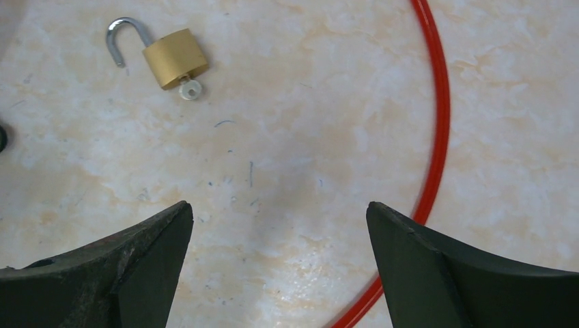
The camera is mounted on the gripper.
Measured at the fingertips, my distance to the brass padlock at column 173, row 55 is 19.6 cm.
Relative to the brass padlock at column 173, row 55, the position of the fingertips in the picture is lower.
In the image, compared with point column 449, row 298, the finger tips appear higher.
